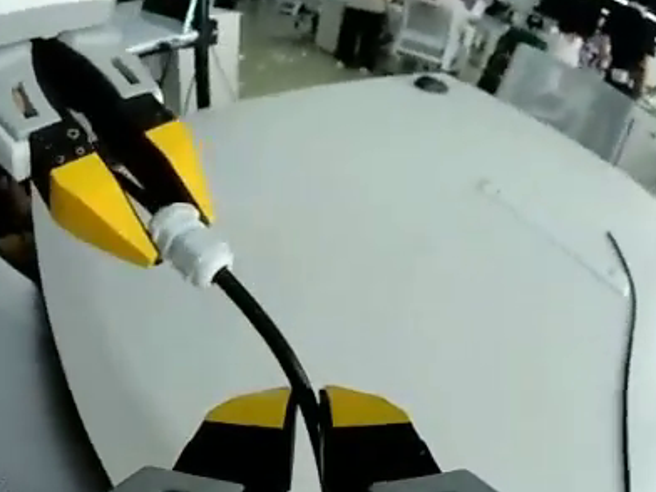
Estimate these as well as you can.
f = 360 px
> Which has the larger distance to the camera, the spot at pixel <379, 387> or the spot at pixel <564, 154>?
spot at pixel <564, 154>
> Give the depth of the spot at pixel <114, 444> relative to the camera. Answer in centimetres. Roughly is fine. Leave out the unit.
19
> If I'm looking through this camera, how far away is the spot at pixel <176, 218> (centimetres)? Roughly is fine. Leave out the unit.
12
